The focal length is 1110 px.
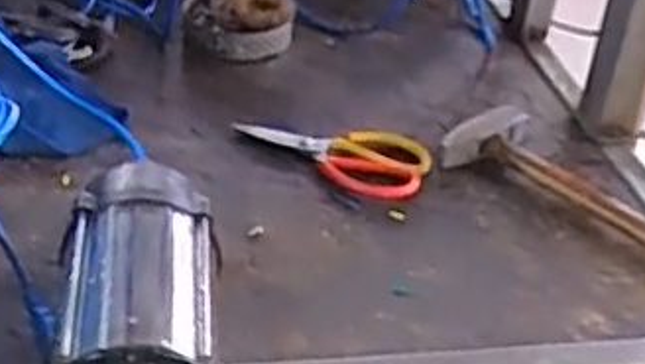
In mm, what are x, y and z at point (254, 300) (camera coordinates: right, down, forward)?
(-61, 105, 984)

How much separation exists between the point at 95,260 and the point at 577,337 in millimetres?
420

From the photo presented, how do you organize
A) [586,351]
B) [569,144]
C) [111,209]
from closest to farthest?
[111,209], [586,351], [569,144]

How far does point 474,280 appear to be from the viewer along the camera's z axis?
99.2cm

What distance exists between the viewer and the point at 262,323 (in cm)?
97.0

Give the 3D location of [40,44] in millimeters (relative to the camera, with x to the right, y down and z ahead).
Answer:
(-314, -153, 1224)

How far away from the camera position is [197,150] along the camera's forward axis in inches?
44.74

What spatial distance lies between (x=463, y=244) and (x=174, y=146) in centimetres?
31.7

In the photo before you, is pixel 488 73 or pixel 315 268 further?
pixel 488 73

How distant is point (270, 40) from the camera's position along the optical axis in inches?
50.97

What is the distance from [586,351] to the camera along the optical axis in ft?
3.071

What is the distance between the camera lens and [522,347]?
0.929 metres

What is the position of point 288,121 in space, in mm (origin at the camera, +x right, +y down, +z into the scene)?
(-36, -63, 1146)

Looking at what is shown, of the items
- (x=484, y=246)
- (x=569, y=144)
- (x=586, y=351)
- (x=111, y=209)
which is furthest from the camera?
(x=569, y=144)

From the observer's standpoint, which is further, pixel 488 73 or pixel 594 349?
pixel 488 73

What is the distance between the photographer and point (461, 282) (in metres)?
0.988

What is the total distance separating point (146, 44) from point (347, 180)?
0.315 m

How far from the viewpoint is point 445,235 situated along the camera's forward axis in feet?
3.428

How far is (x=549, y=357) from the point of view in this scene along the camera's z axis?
92.4 centimetres

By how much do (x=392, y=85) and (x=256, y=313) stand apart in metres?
0.412

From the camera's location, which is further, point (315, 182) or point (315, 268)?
point (315, 182)

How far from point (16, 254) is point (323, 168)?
34.6 cm

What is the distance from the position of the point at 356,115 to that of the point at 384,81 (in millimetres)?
50
